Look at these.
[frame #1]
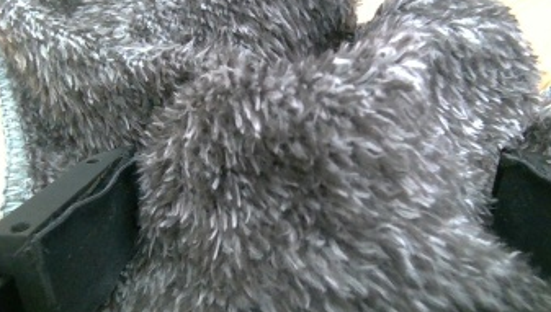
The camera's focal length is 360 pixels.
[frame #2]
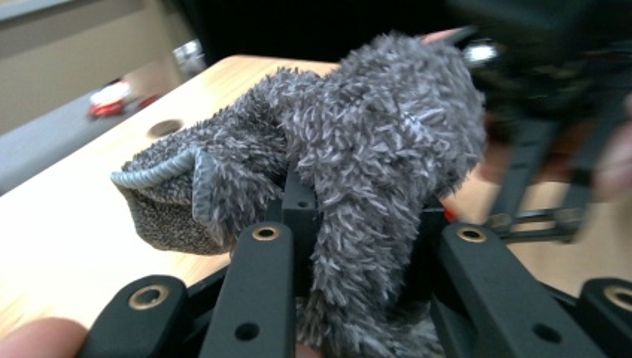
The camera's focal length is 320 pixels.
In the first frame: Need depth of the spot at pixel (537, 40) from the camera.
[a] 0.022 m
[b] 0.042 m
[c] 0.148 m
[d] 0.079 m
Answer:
[c] 0.148 m
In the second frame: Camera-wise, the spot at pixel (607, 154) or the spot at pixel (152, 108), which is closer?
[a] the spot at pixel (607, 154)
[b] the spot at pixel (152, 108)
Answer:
[a] the spot at pixel (607, 154)
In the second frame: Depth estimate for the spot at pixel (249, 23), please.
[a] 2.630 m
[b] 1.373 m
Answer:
[b] 1.373 m
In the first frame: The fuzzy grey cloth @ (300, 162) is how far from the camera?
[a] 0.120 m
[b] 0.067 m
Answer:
[b] 0.067 m
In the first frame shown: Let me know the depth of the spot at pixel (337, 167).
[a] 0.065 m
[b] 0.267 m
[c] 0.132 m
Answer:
[a] 0.065 m
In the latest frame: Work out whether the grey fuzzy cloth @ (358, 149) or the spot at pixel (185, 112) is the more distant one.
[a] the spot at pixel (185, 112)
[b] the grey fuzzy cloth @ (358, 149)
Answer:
[a] the spot at pixel (185, 112)
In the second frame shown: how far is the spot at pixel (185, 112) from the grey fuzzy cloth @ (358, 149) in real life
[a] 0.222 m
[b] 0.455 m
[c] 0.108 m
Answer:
[b] 0.455 m
